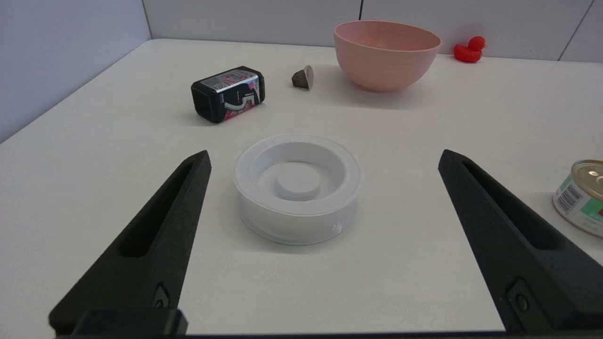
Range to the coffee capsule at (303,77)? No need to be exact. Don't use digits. forty-three centimetres
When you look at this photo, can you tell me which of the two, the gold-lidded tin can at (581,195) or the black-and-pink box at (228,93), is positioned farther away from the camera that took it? the black-and-pink box
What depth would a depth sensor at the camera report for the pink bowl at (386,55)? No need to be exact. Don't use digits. thirty-seven centimetres
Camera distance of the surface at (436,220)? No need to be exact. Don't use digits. twenty-five centimetres
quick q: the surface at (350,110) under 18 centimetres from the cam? nope
